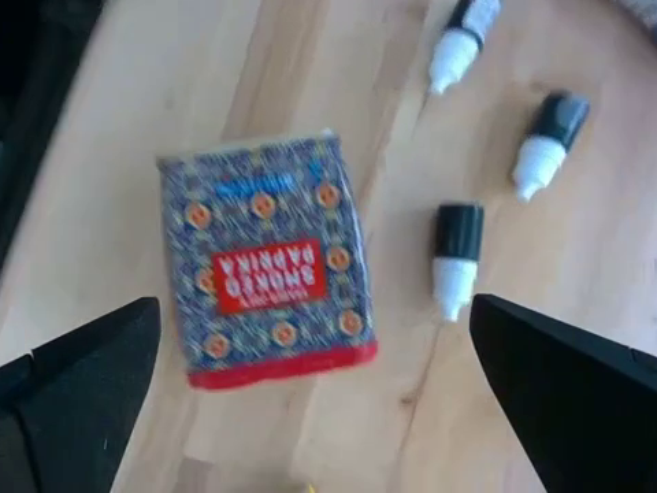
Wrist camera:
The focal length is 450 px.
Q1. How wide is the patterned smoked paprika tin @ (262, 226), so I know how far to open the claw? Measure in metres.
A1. Roughly 0.066 m.

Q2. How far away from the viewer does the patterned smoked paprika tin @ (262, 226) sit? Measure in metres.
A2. Roughly 0.153 m.

